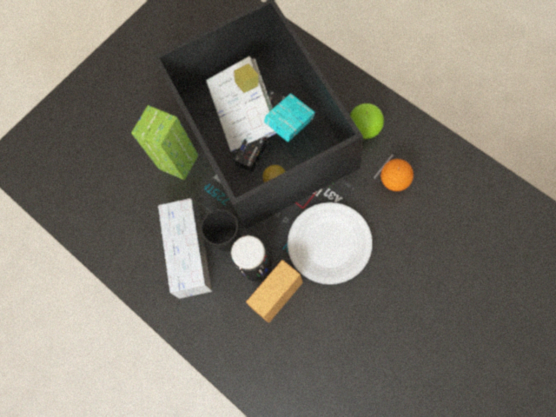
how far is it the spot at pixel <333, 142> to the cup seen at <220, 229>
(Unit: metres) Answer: 0.33 metres
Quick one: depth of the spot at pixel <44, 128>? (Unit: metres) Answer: 1.46 metres
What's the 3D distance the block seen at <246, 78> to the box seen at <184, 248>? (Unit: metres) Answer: 0.39 metres
